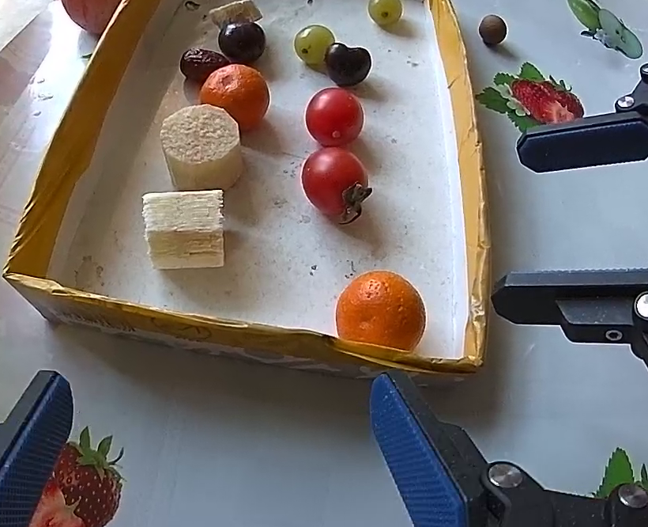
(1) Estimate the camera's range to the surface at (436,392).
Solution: Approx. 198 mm.
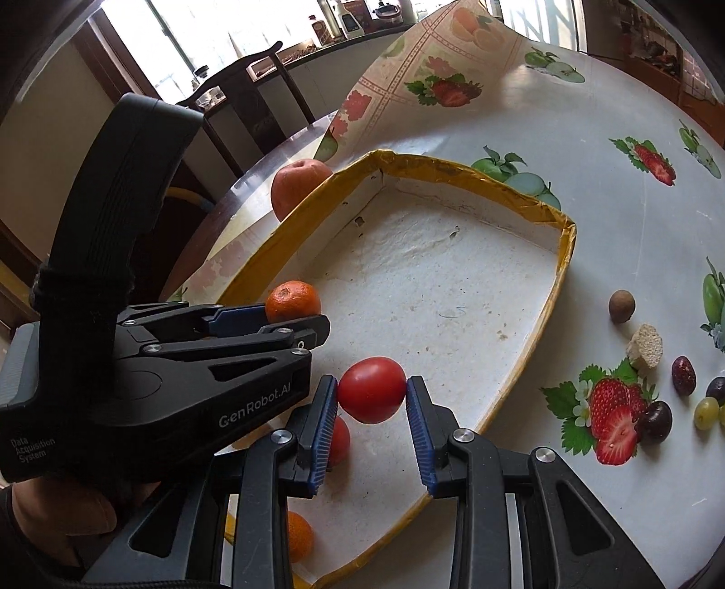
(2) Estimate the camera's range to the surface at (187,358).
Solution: Approx. 83 mm.
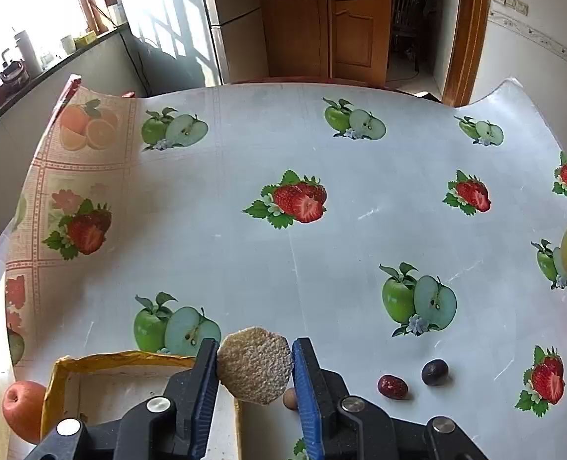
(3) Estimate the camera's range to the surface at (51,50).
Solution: Approx. 889 mm.
